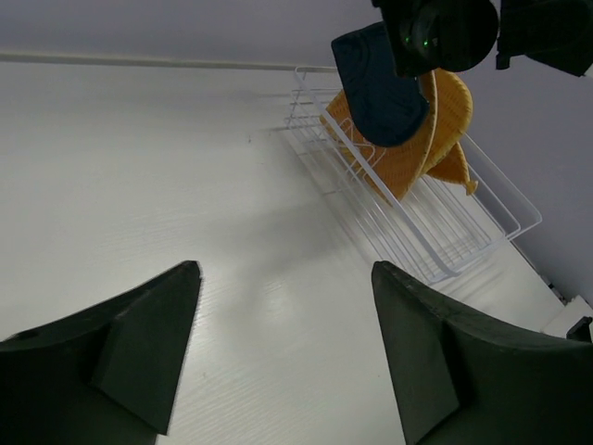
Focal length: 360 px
Query: Work out how far the dark blue plate at x=375, y=88 is from the camera's viewpoint.
Result: around 500 millimetres
Query: Work out how far the point at x=284, y=429 is from the camera's viewpoint.
Result: around 368 millimetres
Query: Work out how far the point at x=50, y=125 is from the camera's viewpoint.
Result: around 463 millimetres
Query: Work out how far the point at x=564, y=250 is from the camera's viewpoint.
Result: around 731 millimetres
Query: Work out how far the point at x=502, y=246 is from the camera's viewpoint.
Result: around 725 millimetres
Query: Work out how far the point at x=85, y=273 is from the camera's viewpoint.
Result: around 376 millimetres
Query: Checking: how far is the point at x=315, y=154 from my camera right now?
Result: around 652 millimetres
